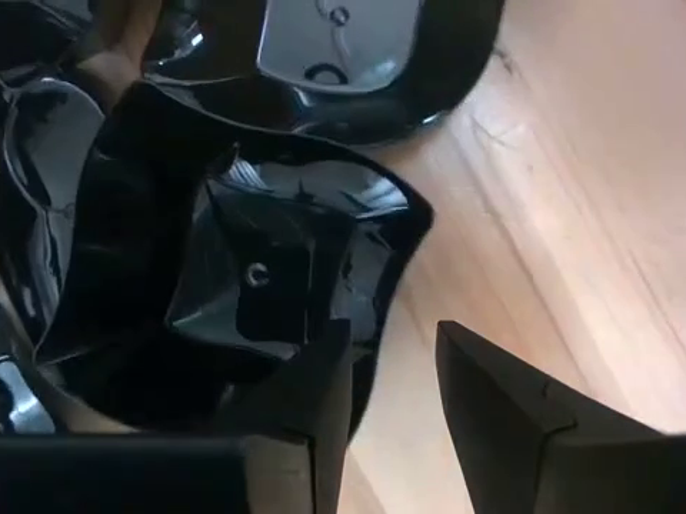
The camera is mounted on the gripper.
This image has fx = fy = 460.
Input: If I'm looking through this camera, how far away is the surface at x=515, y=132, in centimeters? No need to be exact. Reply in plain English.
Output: The surface at x=515, y=132 sits about 14 centimetres away.
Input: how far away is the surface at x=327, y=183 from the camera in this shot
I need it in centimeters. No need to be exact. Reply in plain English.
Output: Maybe 14 centimetres.
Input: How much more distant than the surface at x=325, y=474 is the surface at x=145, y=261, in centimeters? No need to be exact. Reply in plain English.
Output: It's 7 centimetres deeper.
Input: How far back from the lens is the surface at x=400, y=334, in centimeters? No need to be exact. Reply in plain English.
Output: The surface at x=400, y=334 sits about 15 centimetres away.
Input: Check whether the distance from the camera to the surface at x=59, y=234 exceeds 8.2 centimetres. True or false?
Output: True.
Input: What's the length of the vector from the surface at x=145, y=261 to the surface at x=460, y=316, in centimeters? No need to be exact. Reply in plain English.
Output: That's roughly 10 centimetres.
